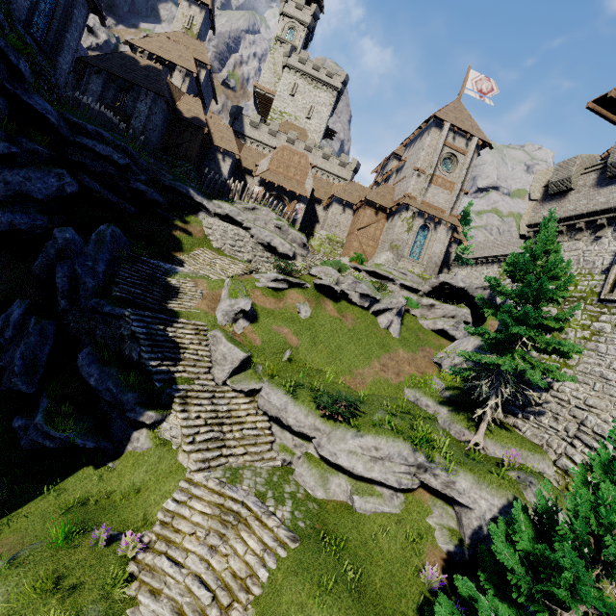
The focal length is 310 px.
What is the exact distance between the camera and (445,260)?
35562mm

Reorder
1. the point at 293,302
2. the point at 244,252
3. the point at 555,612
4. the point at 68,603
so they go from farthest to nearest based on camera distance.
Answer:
the point at 244,252 → the point at 293,302 → the point at 68,603 → the point at 555,612

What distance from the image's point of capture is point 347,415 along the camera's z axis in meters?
11.9

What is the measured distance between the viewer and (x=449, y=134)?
102 ft

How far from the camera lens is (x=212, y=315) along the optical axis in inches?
680

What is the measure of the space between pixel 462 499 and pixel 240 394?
945cm

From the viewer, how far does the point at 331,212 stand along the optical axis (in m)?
35.9

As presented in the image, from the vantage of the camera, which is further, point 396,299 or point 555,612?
point 396,299

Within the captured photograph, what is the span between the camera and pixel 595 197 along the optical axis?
15.3 metres

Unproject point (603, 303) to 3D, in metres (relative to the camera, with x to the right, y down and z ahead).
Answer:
(13.18, -0.19, 13.77)

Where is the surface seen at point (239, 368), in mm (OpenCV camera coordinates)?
(-3320, 2902, 14859)

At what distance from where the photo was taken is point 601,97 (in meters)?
21.3

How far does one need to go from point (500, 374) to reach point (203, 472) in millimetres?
12575

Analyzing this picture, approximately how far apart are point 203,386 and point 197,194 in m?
17.3

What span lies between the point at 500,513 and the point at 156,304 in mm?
16995

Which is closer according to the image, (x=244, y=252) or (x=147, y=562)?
(x=147, y=562)

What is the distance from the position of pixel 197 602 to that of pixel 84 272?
14174mm

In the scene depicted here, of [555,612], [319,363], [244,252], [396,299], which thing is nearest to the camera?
[555,612]

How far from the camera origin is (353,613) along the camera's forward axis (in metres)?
7.50

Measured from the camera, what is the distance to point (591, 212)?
49.9 ft

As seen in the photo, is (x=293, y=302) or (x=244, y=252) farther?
(x=244, y=252)

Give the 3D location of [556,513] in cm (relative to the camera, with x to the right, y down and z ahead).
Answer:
(475, 392, 588)

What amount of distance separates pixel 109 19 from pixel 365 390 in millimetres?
109874
